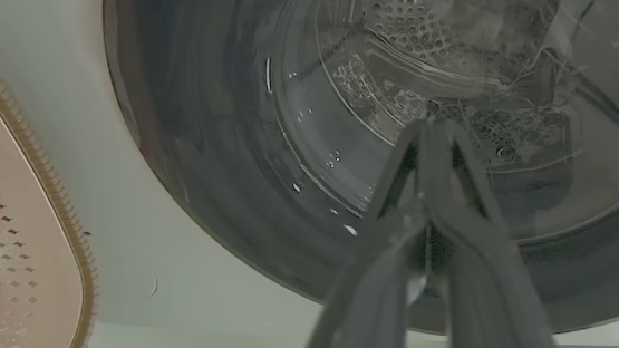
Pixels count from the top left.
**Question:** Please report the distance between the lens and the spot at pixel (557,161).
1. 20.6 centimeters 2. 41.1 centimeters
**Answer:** 2. 41.1 centimeters

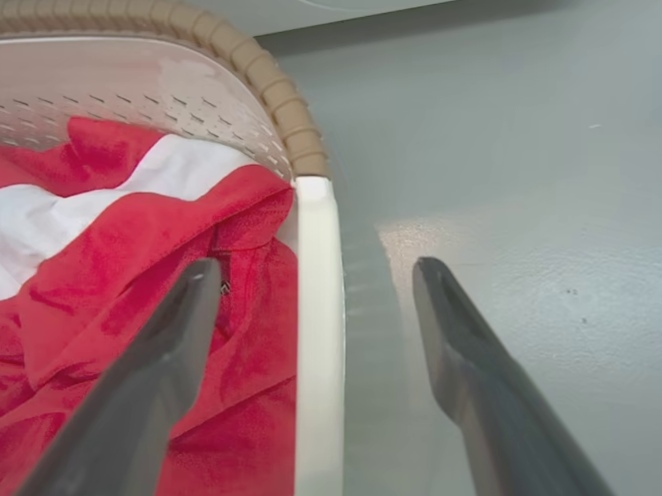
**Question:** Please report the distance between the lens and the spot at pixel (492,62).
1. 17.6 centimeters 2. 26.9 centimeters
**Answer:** 2. 26.9 centimeters

